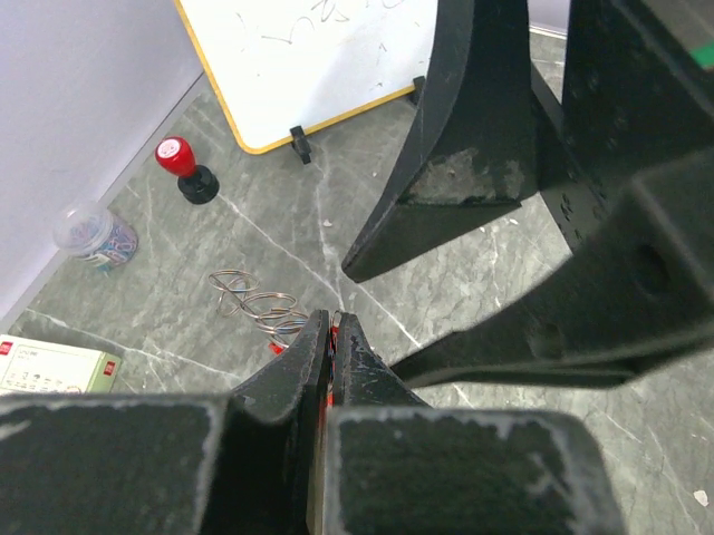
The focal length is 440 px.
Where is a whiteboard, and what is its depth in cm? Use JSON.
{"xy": [308, 64], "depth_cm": 47.1}
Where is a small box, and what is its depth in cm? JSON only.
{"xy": [36, 367], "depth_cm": 39.8}
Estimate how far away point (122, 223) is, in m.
0.468
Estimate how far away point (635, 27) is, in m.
0.067
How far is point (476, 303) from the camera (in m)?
0.404
